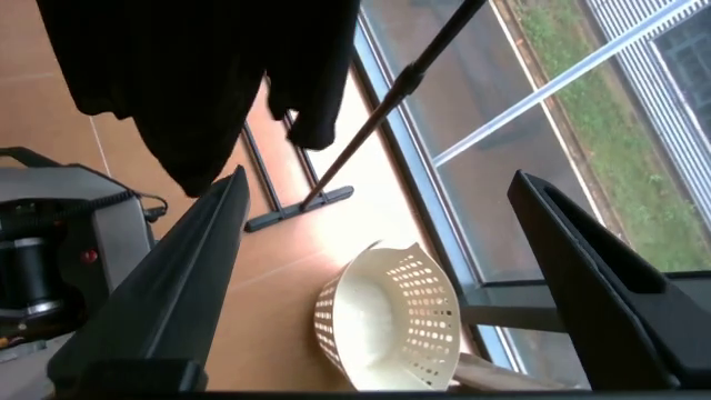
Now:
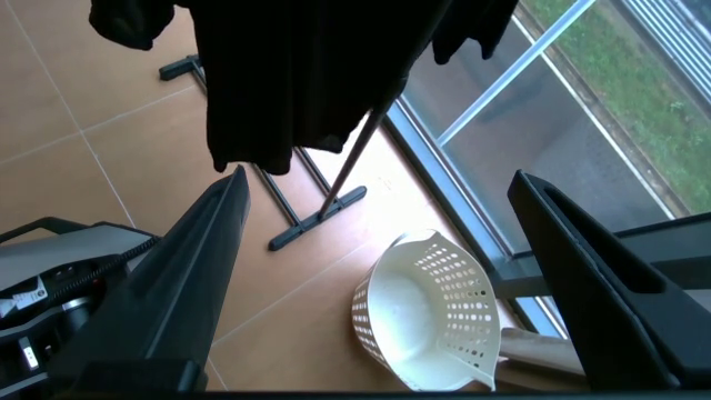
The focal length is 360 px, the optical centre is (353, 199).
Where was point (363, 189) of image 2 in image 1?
[350, 189]
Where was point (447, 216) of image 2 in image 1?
[427, 232]
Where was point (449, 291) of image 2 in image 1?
[415, 306]
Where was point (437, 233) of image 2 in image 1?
[415, 245]
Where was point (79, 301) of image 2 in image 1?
[34, 241]
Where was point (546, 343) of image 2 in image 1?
[499, 374]
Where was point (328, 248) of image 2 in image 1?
[304, 240]
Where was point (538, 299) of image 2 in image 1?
[498, 329]
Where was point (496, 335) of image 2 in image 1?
[453, 356]
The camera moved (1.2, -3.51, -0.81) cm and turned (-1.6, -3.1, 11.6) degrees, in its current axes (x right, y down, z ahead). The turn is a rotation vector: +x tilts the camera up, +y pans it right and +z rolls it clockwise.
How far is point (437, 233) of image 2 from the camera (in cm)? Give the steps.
Match in image 1: (415, 245)
Lens distortion: small
With the camera's turn undone = (415, 245) rotated by (1.6, 3.1, -11.6) degrees = (442, 220)
Disparity in y = 220 − 233 = -13 px
Pixels from centre = 220 − 199 = 21 px
Depth = (focal length × move down − pixels from centre × move ahead) / disparity = (360 × (-3.51) − 21 × (-0.81)) / (-13) = (-1263.6 − (-17.01)) / (-13) = -1246.59 / (-13) = 95.9 cm
